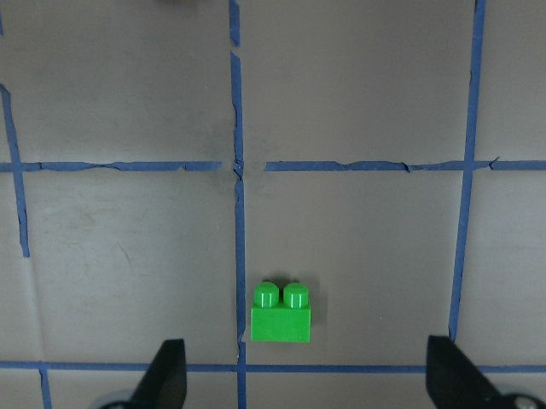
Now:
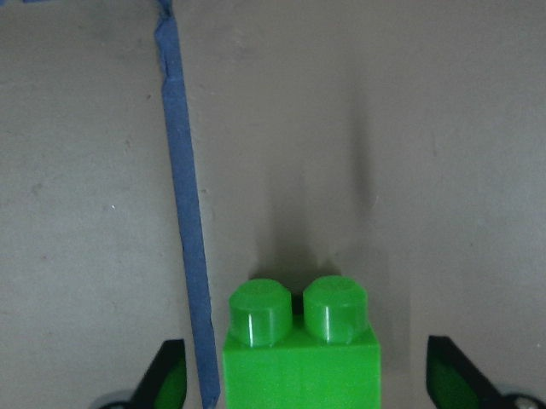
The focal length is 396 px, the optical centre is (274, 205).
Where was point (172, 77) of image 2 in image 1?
[239, 202]
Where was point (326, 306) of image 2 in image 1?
[292, 294]
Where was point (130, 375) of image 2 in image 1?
[207, 318]
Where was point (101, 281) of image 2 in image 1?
[201, 278]
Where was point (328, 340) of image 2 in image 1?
[292, 307]
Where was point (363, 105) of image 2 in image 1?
[312, 218]
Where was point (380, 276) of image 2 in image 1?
[316, 284]
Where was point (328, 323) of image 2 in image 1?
[292, 300]
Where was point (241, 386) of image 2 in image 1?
[257, 322]
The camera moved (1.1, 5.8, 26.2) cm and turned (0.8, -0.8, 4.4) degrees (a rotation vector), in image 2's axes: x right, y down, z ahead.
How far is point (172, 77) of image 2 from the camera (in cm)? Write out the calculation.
In image 1: (239, 202)
Lens distortion: small
With the camera's turn undone = (239, 202) rotated by (-0.8, 0.8, -4.4) degrees = (245, 210)
Shift in y = 210 - 77 = 133 px
Pixels from centre = 210 - 205 = 5 px
Depth = (focal length · move down - pixels from centre · move ahead) / shift = (396 · 5.8 - 5 · 26.2) / 133 = (2296.8 - 131) / 133 = 2165.8 / 133 = 16.3 cm
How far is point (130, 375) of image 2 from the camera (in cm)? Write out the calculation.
In image 1: (207, 318)
Lens distortion: small
With the camera's turn undone = (207, 318) rotated by (-0.8, 0.8, -4.4) degrees = (221, 328)
Shift in x = 221 - 130 = 91 px
Pixels from centre = 221 - 274 = -53 px
Depth = (focal length · move right - pixels from centre · move ahead) / shift = (396 · 1.1 - (-53) · 26.2) / 91 = (435.6 - (-1388.6)) / 91 = 1824.2 / 91 = 20.0 cm
